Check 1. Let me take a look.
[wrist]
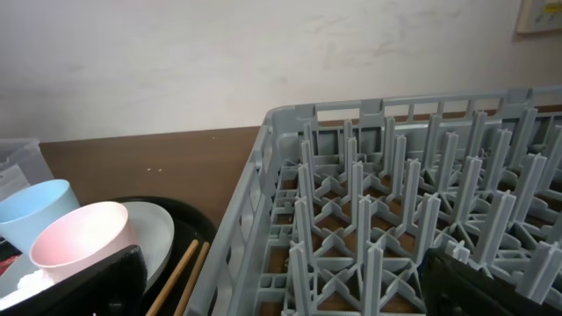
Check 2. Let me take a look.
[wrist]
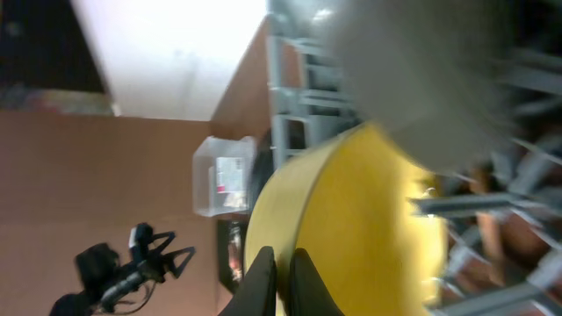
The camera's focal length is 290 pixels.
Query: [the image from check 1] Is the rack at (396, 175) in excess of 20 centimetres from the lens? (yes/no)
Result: yes
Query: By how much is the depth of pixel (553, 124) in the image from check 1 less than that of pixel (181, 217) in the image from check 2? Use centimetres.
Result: 75.1 centimetres
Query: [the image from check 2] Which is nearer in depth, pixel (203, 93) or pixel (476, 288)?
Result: pixel (476, 288)
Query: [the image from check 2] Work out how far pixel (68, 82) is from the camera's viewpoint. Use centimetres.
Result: about 87.6 centimetres
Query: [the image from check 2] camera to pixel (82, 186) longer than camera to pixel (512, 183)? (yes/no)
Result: yes
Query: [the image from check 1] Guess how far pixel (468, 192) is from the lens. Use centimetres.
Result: about 28.2 centimetres
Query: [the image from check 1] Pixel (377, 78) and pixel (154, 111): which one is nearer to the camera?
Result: pixel (377, 78)
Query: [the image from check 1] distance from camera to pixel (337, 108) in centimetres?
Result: about 42.8 centimetres
